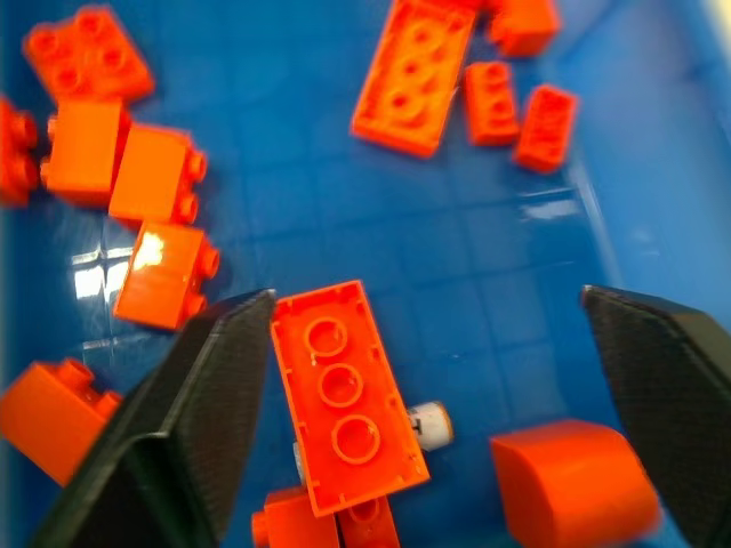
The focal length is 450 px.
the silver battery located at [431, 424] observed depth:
143 millimetres
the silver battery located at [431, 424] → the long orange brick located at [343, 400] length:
30 millimetres
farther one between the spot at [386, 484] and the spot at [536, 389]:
the spot at [536, 389]
